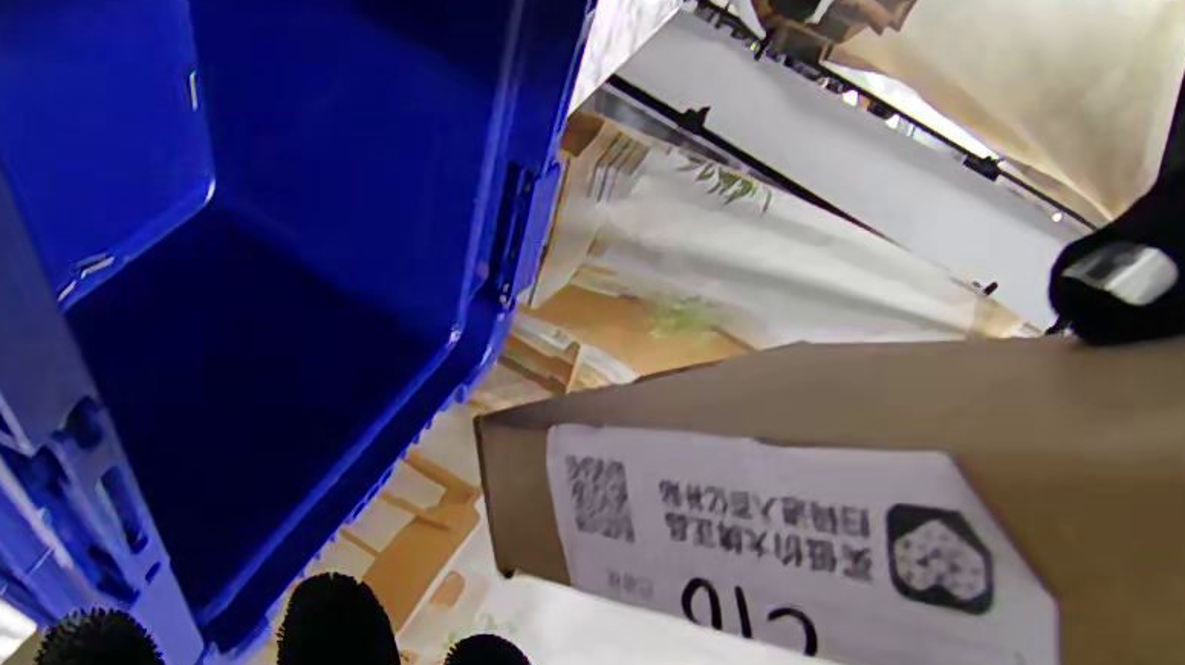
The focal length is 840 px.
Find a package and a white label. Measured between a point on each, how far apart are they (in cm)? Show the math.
Package: pixel (1046, 526), depth: about 9.3 cm
White label: pixel (829, 552), depth: about 11.4 cm
Offset in the image plane: about 1.9 cm
Depth offset = 11.4 - 9.3 = 2.1 cm
Distance = sqrt(offset in the image plane^2 + depth offset^2) = sqrt(1.9^2 + 2.1^2) = 2.8 cm
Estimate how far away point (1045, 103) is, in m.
2.326
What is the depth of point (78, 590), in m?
0.202
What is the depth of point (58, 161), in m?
0.293
